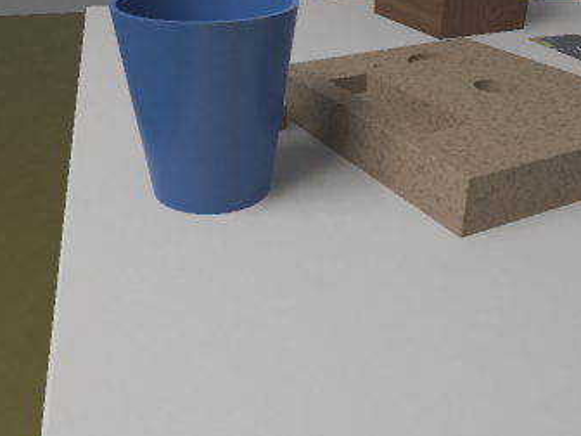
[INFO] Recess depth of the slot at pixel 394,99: 0.013 m
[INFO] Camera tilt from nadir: 60 deg
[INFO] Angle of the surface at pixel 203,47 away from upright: 8 deg
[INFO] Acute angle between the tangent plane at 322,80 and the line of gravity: 90 deg
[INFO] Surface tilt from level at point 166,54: 82 deg
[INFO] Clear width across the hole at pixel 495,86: 0.025 m
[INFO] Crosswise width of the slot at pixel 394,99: 0.030 m
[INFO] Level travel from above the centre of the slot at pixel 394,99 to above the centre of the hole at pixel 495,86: 0.070 m
